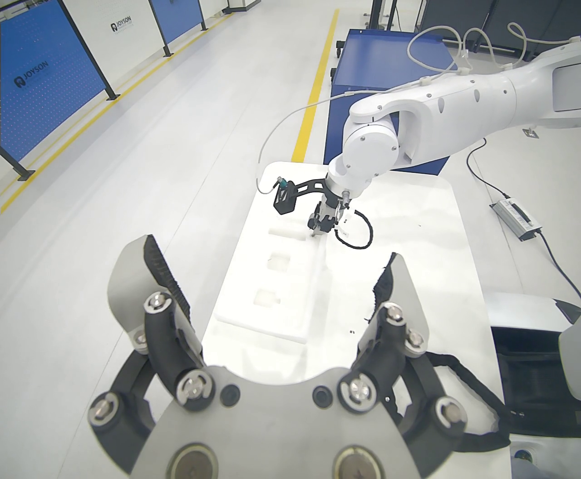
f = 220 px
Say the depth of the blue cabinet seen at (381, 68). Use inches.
26.4

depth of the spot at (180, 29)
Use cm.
346.4

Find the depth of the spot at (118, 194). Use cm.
162.6

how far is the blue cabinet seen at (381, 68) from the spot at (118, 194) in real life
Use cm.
184.2

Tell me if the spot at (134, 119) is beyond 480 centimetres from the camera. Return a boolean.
False

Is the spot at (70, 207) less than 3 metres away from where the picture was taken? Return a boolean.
True

